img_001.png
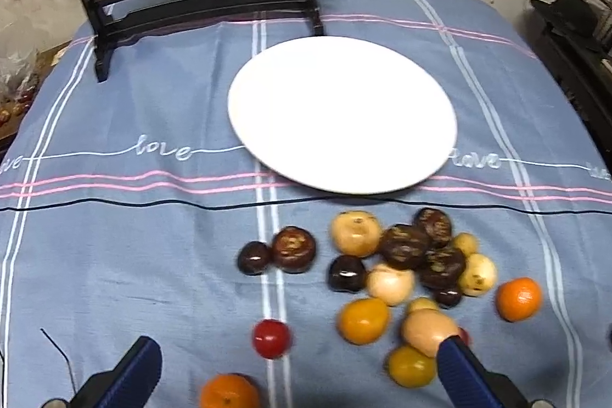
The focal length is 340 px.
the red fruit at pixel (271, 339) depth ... 26 cm.
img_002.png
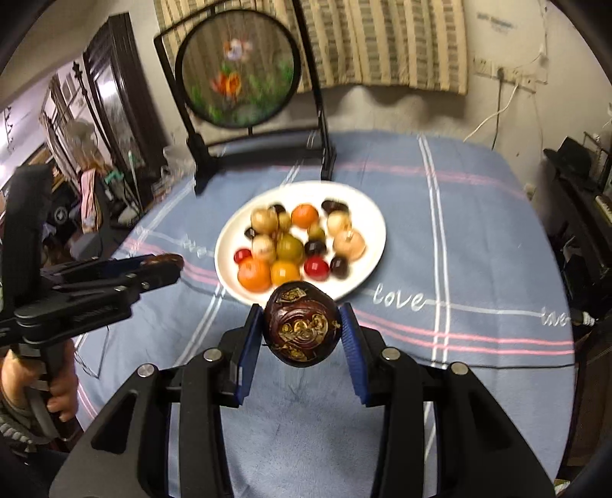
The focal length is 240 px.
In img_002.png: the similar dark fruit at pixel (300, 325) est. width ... 4 cm.
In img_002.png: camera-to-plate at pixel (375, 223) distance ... 33 cm.
